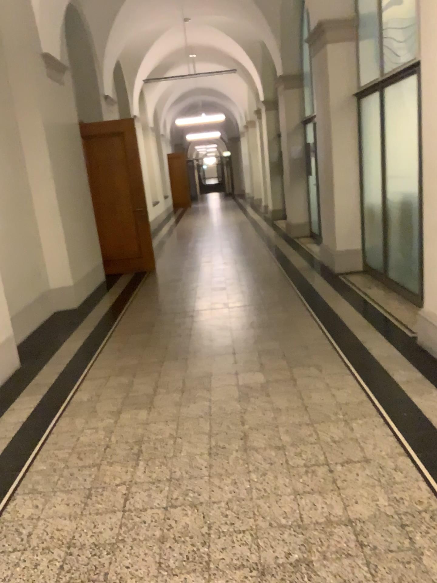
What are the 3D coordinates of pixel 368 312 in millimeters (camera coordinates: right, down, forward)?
(1432, 213, 4688)

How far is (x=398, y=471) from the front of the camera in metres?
2.36

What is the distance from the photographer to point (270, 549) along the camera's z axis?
196 centimetres

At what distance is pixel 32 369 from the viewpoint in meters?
4.17

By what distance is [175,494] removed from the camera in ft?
7.73

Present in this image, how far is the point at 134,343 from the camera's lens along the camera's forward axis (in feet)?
14.8

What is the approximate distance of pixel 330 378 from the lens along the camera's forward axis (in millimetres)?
3436

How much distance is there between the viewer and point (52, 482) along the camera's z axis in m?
2.55

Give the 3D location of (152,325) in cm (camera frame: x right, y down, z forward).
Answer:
(-68, 36, 495)

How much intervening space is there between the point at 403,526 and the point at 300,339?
229 centimetres

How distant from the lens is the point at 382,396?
10.1 ft

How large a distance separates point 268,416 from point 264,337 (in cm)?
143

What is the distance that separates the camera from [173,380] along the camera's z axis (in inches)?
144

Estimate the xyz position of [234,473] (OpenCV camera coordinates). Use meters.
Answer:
(0.08, 0.93, 2.47)

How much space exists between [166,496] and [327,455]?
848 mm

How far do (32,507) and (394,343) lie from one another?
281cm

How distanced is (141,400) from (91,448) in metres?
0.59

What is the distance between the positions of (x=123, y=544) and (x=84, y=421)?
121cm
